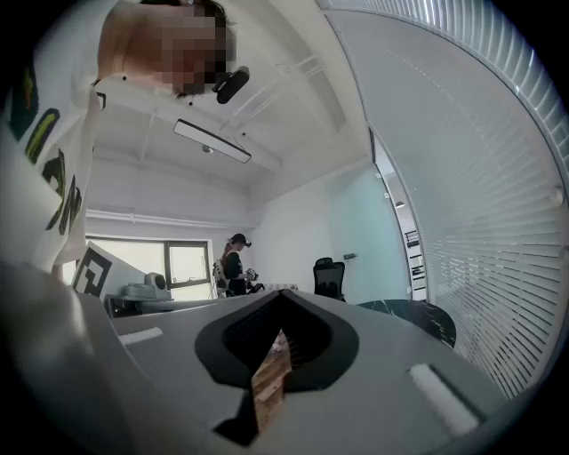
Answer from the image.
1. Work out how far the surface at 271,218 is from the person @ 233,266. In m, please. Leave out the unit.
1.68
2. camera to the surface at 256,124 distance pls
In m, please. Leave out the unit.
2.09
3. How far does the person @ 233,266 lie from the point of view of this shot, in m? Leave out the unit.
1.64
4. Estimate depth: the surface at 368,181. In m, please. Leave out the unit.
1.90
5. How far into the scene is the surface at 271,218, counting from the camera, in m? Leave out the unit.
3.13
